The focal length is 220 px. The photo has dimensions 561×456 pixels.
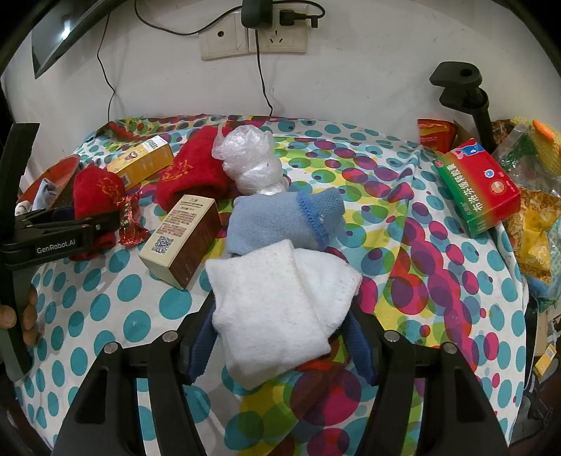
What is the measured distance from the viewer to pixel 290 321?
8.1 cm

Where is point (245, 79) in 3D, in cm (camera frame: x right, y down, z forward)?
(-5.3, -25.2, 27.3)

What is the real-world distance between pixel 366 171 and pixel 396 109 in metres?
0.15

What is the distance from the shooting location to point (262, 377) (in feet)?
0.26

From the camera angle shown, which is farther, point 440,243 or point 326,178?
point 326,178

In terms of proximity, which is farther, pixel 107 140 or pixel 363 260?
pixel 107 140

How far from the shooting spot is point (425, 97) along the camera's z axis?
0.22 meters

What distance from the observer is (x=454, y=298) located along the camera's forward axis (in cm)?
11.7

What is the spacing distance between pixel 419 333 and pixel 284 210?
114 millimetres

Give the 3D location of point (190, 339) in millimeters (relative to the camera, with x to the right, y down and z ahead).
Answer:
(-34, 38, 70)

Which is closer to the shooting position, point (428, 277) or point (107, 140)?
point (428, 277)

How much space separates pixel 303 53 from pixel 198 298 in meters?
0.33

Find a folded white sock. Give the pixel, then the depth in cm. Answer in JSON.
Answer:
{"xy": [276, 309], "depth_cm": 8.3}

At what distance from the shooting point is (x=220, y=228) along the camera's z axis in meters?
0.17

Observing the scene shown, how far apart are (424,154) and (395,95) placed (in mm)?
100

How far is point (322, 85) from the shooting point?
0.26 m

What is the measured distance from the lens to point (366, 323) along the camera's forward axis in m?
0.08

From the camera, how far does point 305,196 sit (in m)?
0.11
